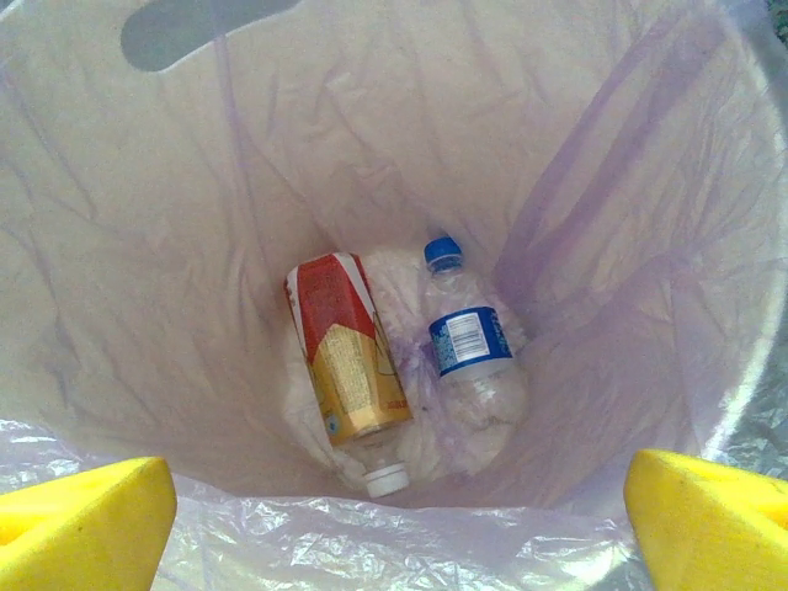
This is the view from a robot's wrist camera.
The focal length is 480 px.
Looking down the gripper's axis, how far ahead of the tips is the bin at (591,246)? approx. 15.6 cm
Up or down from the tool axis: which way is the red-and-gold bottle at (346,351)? down
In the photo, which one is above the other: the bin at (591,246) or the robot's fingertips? the bin at (591,246)
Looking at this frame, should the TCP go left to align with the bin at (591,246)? no
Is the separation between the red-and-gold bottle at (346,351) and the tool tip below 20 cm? no
